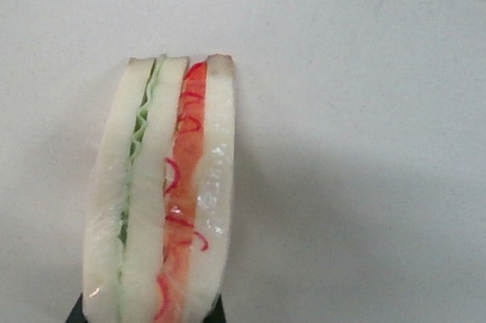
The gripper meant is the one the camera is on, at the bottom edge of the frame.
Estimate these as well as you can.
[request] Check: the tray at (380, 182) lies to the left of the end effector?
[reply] no
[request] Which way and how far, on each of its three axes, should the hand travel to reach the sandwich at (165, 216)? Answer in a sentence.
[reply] Move 0.2 inches right, 1.7 inches up and 0.7 inches back.
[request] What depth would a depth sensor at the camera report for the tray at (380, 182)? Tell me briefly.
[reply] 7.8 inches.
